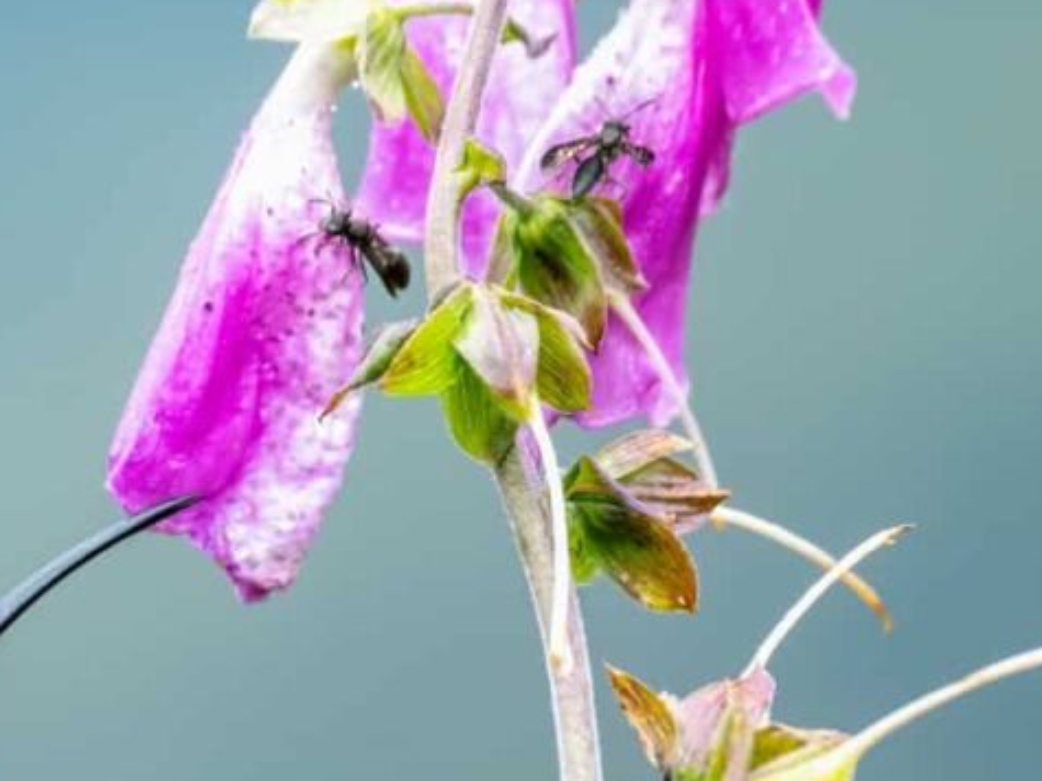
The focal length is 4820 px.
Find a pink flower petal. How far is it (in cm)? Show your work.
Location: (255, 349)
Edges: (235, 589), (308, 49)
Size in pixels = sqrt((308 - 235)^2 + (589 - 49)^2) = 545 px
Physical size: about 3.8 cm
Depth = focal length * physical size / size in pixels = 4820 * 3.8 / 545 = 33.6 cm
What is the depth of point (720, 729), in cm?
31.2
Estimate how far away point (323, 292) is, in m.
0.340
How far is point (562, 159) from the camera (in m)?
0.330
